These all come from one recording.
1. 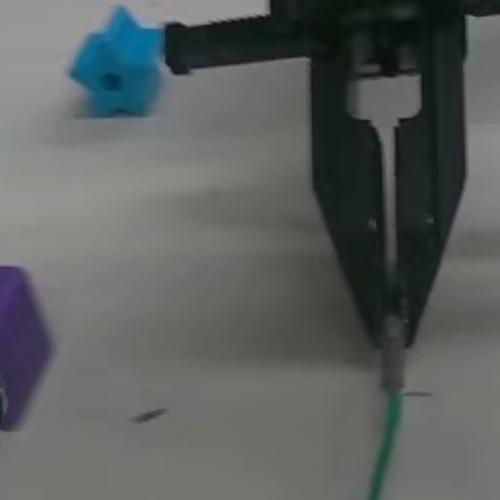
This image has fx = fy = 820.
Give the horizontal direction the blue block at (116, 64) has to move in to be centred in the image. right
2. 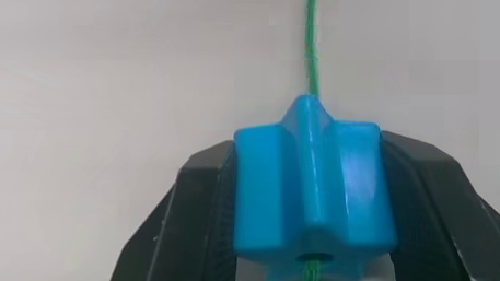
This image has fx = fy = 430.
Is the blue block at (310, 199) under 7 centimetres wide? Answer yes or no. yes
